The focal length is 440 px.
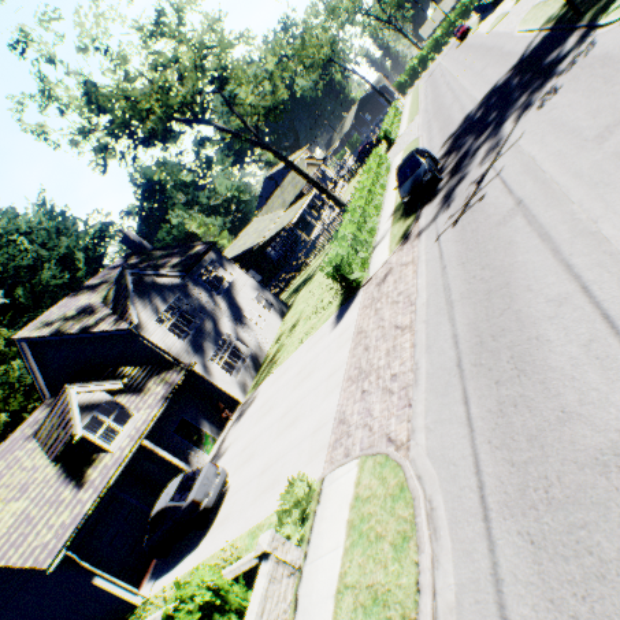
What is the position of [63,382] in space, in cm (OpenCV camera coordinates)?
(-1392, 414, 2618)

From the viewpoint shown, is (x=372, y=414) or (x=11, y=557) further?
(x=11, y=557)

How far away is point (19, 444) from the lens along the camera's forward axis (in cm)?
2070

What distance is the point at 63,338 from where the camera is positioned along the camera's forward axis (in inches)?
956

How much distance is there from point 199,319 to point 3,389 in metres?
24.1

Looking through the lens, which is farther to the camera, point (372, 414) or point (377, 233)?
point (377, 233)

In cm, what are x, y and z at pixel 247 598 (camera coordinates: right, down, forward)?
(-125, 592, 908)

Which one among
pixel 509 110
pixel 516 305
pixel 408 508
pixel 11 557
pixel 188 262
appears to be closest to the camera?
pixel 408 508

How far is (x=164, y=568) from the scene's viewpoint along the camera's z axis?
1641cm

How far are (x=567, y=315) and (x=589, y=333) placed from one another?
70 centimetres

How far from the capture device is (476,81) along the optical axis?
94.2 feet

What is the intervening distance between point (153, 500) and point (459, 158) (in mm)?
20983

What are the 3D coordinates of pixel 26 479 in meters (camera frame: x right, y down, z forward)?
(-11.26, 6.81, 18.51)

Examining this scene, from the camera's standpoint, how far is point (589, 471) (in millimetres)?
4980

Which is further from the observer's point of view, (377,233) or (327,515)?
(377,233)

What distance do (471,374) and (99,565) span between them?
17.4m

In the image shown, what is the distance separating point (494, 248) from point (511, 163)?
4.62 meters

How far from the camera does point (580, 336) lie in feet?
21.1

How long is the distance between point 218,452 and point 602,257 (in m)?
18.6

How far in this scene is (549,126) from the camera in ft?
42.3

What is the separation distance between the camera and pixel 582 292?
701 centimetres

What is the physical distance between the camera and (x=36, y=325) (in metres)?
25.2

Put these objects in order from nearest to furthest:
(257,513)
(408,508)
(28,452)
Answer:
(408,508)
(257,513)
(28,452)
